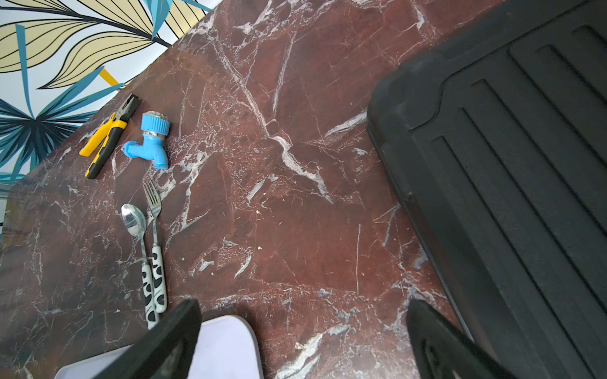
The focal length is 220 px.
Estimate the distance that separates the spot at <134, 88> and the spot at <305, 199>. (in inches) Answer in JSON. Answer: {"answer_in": 17.6}
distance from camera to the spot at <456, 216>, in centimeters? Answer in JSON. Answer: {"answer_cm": 12.7}
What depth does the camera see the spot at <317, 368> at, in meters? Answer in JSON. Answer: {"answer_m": 0.211}
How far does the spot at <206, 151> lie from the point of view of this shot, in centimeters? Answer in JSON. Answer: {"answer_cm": 32.5}
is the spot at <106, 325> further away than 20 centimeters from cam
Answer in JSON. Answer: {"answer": true}
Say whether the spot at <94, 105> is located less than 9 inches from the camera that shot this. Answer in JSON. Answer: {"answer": false}
